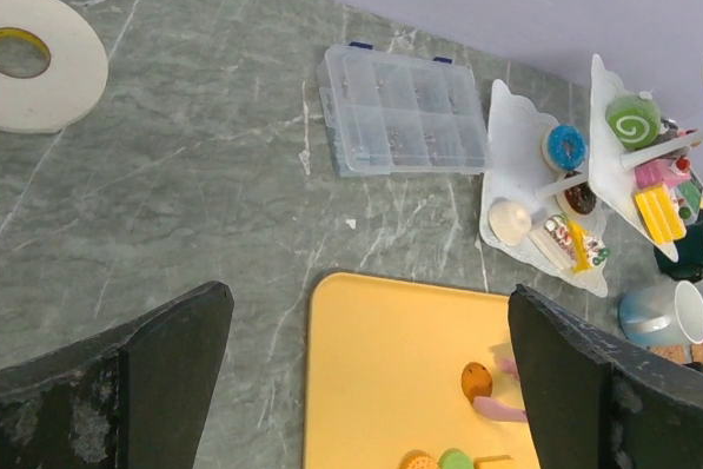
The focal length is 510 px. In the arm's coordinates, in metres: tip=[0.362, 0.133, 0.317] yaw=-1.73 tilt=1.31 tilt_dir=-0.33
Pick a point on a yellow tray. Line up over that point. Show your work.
Yellow tray: pixel (397, 332)
Spot straight below the gripper: (165, 373)
Error right in the image ≈ 0.214 m
Error up in the image ≈ 0.055 m
Image right, in the arm's axes = (cos(yaw), sin(yaw)) = (cos(-1.73), sin(-1.73)) = (-0.159, -0.987)
Image up, in the arm's axes = (-sin(yaw), cos(yaw)) = (0.987, -0.159)
Move = error right × image right + error up × image up = 0.214 × (-0.159, -0.987) + 0.055 × (0.987, -0.159) = (0.020, -0.220) m
New position = tip + move = (0.362, 0.133) + (0.020, -0.220) = (0.382, -0.087) m
Distance to move = √(0.020² + (-0.220)²) = 0.221 m
Lined up to begin with (within 0.02 m)? 0.221 ≥ 0.02, so no
